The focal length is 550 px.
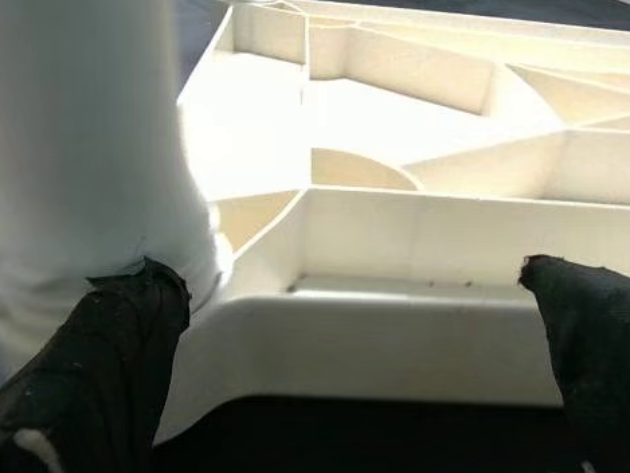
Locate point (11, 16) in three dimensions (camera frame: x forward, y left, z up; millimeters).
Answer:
(71, 40, 29)

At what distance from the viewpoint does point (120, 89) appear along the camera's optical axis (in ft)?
0.271

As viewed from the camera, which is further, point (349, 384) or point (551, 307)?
point (349, 384)

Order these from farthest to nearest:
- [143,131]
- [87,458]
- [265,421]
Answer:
[265,421] > [143,131] > [87,458]

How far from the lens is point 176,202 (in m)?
0.095

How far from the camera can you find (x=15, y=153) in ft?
0.275

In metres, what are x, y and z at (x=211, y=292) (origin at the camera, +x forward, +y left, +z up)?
(0.110, 0.021, -0.011)

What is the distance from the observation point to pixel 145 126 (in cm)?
8.8

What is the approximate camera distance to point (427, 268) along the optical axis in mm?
151

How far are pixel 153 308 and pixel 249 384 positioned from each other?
0.063m

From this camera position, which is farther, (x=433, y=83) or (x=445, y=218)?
(x=433, y=83)

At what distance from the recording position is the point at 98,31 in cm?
7.7

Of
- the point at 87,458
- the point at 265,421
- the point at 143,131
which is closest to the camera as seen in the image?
the point at 87,458

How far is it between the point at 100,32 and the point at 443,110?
21.5 centimetres

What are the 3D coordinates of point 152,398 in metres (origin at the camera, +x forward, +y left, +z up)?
(0.083, 0.025, -0.025)

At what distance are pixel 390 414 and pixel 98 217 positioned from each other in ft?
0.288

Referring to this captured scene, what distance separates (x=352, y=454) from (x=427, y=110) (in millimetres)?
181

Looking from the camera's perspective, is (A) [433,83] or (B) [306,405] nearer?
(B) [306,405]

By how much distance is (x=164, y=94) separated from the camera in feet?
0.290

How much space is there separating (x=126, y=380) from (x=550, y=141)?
6.23 inches

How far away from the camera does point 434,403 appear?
0.464ft

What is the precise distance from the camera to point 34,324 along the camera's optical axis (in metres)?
0.100
